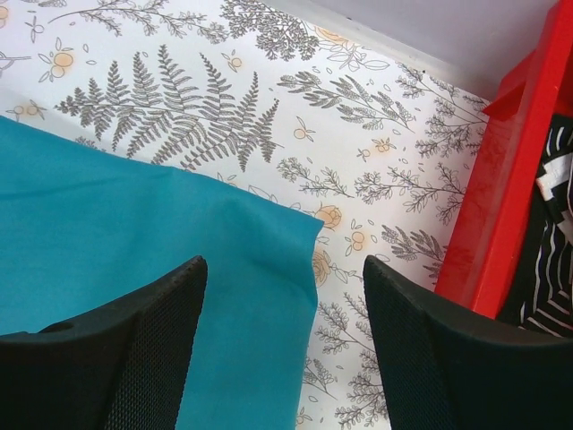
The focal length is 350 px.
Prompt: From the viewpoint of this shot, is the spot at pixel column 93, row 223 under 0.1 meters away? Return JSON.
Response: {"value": false}

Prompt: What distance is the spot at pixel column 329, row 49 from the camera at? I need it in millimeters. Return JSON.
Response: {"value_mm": 276}

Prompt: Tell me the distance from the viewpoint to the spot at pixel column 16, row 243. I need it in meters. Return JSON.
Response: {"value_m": 0.215}

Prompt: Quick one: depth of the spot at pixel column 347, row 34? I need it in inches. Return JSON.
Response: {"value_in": 11.2}

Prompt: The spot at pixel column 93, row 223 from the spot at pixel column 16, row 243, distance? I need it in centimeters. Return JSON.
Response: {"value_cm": 4.7}

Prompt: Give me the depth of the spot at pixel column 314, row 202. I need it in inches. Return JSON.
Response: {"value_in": 10.0}

